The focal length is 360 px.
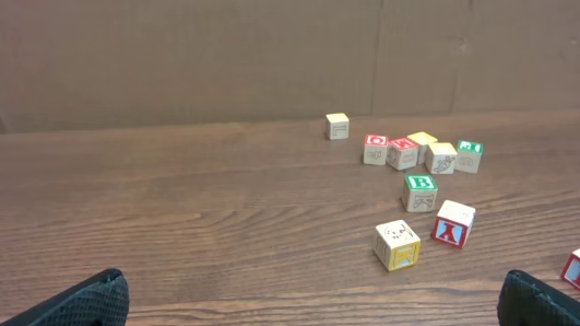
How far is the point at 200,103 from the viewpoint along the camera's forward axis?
1.994 feet

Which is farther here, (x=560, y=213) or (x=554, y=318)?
(x=560, y=213)

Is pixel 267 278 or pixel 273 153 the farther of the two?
pixel 273 153

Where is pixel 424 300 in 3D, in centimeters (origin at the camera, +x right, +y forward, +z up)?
(10.9, 28.1, -11.2)

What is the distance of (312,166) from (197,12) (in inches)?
11.51

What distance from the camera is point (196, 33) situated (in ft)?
1.807

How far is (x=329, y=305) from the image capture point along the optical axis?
0.931ft

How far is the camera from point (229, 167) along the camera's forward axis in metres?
0.480

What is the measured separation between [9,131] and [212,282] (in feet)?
1.796

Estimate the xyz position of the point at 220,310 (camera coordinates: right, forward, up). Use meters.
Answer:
(-0.056, 0.288, -0.118)

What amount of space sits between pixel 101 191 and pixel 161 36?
0.837 feet

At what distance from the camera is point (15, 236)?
381mm

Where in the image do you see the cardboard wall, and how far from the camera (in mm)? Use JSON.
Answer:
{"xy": [176, 42], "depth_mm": 557}

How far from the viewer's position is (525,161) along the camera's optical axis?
0.455 m

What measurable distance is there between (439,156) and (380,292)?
8.35 inches

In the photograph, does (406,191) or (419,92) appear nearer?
(406,191)

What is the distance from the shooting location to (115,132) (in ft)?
1.964

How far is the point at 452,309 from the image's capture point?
273 mm
